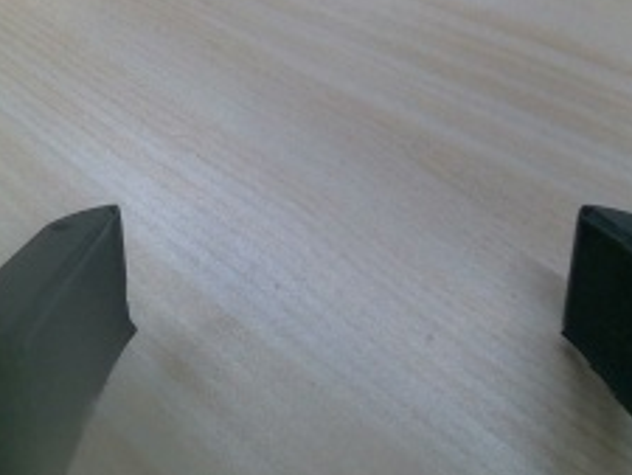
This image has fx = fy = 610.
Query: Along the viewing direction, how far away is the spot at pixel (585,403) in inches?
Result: 4.1
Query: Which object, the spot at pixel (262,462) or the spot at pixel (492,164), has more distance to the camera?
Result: spot at pixel (492,164)
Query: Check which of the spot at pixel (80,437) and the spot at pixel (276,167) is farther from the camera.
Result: spot at pixel (276,167)
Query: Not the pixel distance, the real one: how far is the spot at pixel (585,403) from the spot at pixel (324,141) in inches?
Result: 2.7
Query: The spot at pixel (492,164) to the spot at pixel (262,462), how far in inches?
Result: 2.8
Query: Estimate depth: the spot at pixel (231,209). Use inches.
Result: 4.9
